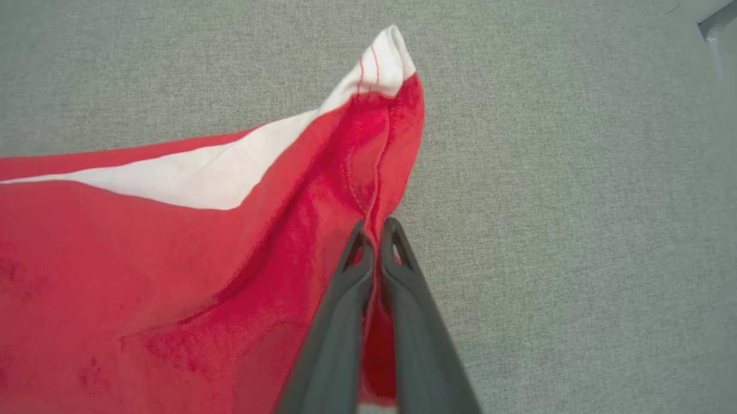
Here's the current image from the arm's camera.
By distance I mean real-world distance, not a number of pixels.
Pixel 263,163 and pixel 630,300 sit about 10 inches from each other.
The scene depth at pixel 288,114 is 7 inches.
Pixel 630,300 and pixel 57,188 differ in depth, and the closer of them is pixel 57,188.
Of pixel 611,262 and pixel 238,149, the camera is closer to pixel 238,149.
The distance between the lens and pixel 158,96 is 7 inches.
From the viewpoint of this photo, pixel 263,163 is 6 inches away.
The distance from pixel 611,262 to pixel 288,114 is 9 inches.
